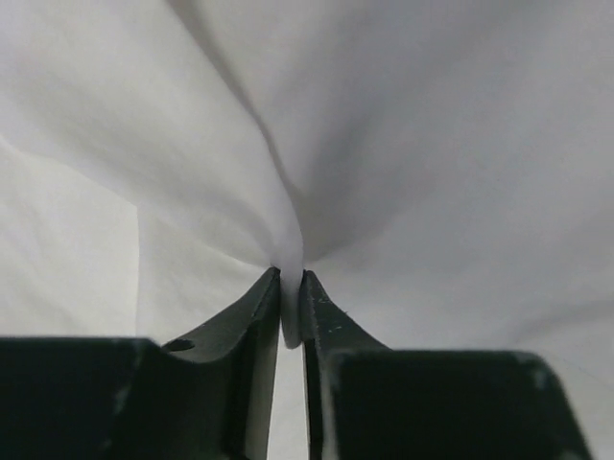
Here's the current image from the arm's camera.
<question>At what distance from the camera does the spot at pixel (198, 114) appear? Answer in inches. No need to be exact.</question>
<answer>5 inches</answer>
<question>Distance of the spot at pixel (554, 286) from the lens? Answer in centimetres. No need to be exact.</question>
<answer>16 centimetres</answer>
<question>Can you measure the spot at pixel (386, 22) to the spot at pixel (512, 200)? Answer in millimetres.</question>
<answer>80 millimetres</answer>
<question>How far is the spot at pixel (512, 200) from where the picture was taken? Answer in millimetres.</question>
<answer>142 millimetres</answer>
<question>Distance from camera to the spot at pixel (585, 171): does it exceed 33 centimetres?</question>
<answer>No</answer>
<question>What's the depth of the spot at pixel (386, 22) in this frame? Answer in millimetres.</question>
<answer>114 millimetres</answer>
